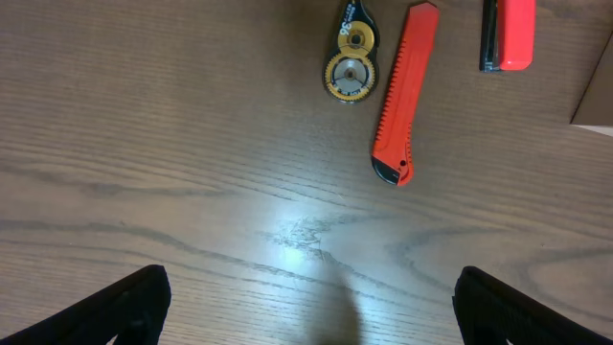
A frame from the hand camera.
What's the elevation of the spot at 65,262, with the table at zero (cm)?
0.0
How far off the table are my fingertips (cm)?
19.0
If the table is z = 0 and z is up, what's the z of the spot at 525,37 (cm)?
4.0
